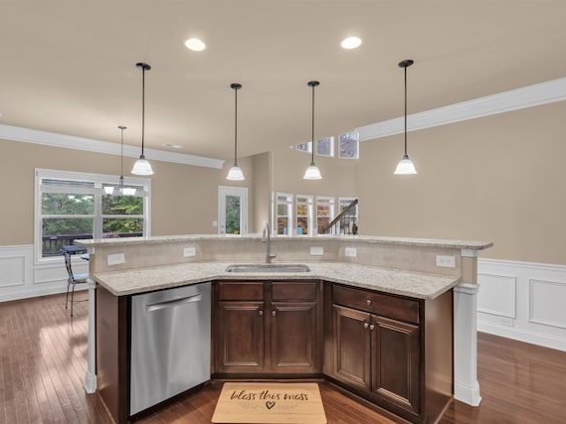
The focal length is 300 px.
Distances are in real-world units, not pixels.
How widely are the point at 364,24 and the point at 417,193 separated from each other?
2709 mm

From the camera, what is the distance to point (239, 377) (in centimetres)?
252

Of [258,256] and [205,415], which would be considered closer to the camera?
[205,415]

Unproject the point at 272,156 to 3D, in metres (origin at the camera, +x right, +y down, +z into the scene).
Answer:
(-0.33, -1.60, 8.67)

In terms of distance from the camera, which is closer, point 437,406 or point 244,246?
point 437,406

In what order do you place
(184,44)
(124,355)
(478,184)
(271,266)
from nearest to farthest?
(124,355), (184,44), (271,266), (478,184)

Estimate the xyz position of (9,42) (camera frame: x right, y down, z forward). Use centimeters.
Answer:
(-219, -136, 235)

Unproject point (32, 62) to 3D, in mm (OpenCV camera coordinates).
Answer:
(-2262, -1355, 2654)

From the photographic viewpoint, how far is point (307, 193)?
9.83 m

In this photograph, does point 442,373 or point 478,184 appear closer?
point 442,373

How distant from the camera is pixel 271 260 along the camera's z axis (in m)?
3.07

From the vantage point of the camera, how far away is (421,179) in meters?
4.26

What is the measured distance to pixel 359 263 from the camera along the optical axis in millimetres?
3042

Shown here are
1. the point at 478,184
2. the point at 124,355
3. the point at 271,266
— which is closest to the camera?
the point at 124,355

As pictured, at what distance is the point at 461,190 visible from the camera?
3905mm

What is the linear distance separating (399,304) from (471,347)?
0.80 m

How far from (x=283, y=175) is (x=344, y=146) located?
359 cm

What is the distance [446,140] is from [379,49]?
208cm

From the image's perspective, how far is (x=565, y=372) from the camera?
2.77 m

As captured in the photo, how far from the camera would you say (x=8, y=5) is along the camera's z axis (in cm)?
195

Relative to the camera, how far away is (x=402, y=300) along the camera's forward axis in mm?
2082

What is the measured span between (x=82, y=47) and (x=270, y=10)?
1613mm

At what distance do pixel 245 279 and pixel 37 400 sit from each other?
1.80m
